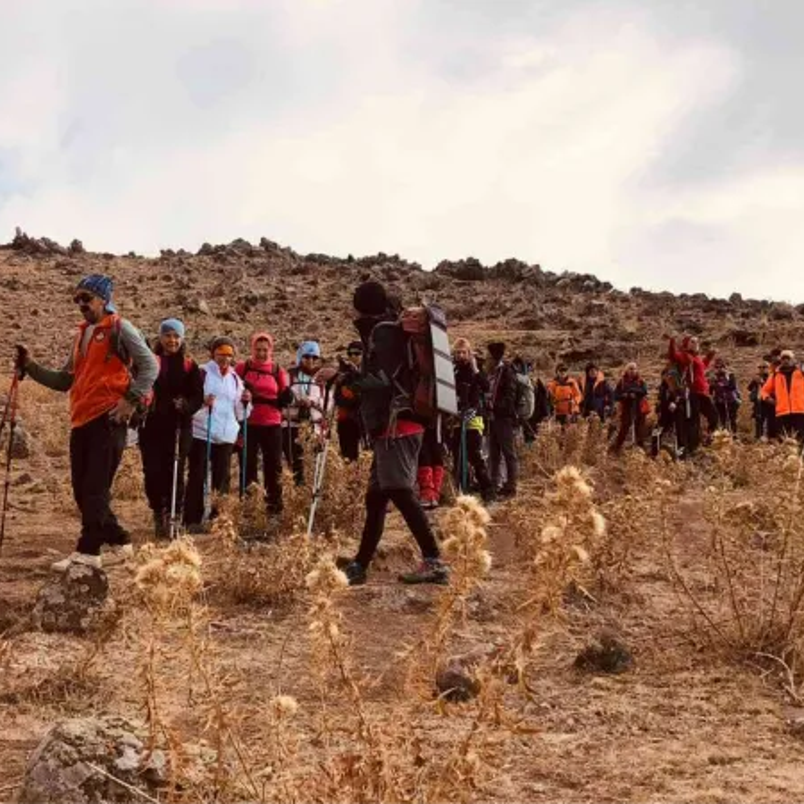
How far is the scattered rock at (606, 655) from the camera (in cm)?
430.1
